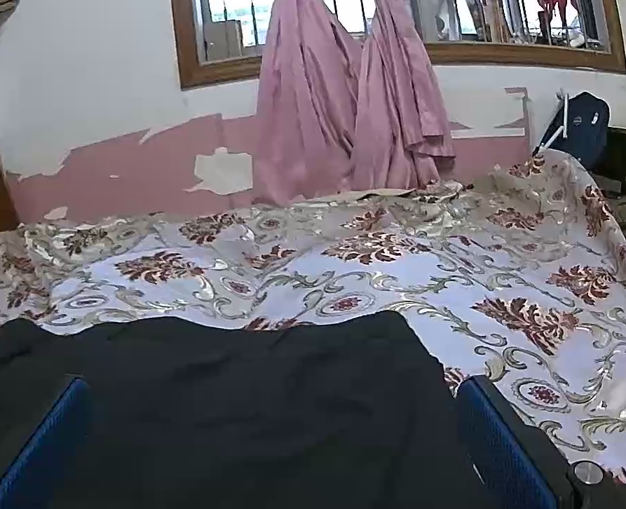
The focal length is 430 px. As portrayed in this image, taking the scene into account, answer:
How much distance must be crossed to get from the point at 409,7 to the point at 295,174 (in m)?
0.756

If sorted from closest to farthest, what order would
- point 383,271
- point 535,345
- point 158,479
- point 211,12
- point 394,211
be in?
point 158,479, point 535,345, point 383,271, point 394,211, point 211,12

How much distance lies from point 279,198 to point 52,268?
79.8 centimetres

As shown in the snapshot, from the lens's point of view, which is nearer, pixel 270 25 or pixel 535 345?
pixel 535 345

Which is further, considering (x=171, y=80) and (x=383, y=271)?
(x=171, y=80)

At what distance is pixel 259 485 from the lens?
0.221 metres

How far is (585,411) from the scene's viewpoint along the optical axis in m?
0.409

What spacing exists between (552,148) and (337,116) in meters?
0.720

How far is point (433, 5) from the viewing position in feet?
4.371

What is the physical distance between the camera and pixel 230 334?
38.0 centimetres

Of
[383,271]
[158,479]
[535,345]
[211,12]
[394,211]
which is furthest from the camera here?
[211,12]

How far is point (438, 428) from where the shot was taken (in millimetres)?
246

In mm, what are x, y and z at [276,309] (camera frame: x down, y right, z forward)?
(90, -59, 689)

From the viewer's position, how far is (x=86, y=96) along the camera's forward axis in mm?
1402

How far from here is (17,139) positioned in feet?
4.702

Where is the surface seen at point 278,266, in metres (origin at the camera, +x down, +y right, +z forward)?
(0.023, -0.067, 0.830)

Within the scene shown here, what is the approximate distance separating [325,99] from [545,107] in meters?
0.848

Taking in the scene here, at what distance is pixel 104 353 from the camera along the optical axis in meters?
0.336

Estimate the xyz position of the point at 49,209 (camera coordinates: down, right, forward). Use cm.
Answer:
(-19.0, -110.2, 153.6)

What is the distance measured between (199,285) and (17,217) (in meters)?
1.285

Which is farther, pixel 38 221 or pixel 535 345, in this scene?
pixel 38 221

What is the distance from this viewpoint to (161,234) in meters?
1.157

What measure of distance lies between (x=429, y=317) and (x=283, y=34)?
3.824 feet
